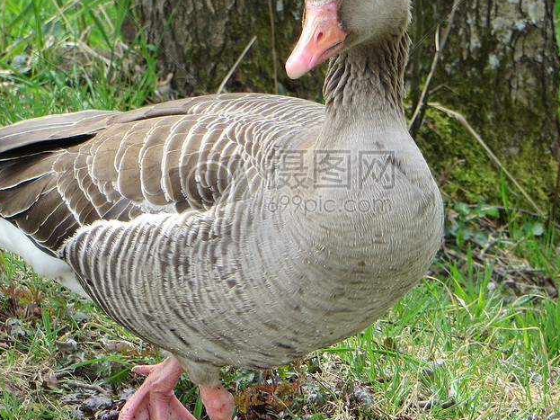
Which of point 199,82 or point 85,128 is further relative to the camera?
point 199,82

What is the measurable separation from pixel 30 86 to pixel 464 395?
383 cm

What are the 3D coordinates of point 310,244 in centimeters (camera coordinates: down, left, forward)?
(10, -9, 567)

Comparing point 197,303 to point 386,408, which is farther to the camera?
point 386,408

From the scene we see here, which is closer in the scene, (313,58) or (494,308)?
(313,58)

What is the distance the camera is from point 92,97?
10242 mm

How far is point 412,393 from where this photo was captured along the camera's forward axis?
7487mm

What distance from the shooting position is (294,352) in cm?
617

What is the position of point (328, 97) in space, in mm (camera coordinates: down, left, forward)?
(-370, -160, 6184)

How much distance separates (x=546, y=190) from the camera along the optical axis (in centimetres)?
990

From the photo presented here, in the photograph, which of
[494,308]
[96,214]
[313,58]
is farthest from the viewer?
[494,308]

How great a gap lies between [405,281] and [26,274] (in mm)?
2819

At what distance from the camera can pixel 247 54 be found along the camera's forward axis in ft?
32.7

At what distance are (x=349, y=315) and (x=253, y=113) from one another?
3.81 feet

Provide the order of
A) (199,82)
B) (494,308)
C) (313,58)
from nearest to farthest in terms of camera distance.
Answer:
(313,58)
(494,308)
(199,82)

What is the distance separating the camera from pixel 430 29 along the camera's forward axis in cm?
902

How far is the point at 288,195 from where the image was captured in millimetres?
5836

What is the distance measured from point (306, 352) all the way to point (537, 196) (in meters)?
3.90

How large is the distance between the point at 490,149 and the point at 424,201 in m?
3.99

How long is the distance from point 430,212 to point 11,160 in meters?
2.21

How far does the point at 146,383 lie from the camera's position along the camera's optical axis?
7.33 m

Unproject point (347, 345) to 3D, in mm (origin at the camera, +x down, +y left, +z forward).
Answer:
(578, -287, 8015)

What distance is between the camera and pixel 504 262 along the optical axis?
31.4 ft
